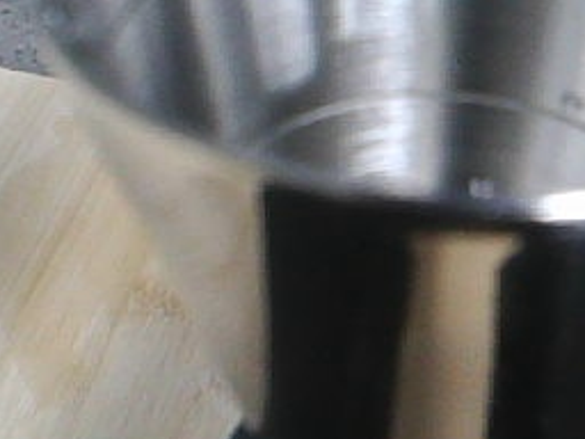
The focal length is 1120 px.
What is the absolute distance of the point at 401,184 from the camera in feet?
0.401

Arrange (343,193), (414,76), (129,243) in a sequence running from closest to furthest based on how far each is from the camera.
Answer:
(343,193), (414,76), (129,243)

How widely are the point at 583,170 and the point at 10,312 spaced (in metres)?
0.156

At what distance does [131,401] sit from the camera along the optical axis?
0.228 metres

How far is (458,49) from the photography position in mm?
115

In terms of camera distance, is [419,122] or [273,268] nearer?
[273,268]

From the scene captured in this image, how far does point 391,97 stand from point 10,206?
0.167 meters

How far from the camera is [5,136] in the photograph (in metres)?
0.286

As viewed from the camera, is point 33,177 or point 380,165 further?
point 33,177

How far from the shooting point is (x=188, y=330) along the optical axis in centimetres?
24.4

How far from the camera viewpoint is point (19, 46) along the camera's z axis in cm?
35.1

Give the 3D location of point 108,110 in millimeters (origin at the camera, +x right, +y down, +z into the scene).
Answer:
(-10, -6, 60)

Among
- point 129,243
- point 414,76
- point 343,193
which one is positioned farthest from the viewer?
point 129,243

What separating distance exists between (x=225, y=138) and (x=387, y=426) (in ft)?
0.146

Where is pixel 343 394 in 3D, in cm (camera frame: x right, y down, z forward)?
(0.3, 1.0, 6.5)

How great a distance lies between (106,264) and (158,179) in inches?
7.87

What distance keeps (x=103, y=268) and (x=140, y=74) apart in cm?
16.7

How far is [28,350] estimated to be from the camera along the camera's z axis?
23.5 centimetres

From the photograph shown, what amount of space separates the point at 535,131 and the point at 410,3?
19 millimetres

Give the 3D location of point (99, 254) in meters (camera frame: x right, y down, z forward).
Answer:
(-0.042, 0.008, 0.258)

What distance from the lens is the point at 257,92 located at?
10.9cm

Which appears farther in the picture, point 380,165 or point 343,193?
point 380,165

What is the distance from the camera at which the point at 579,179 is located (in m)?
0.116
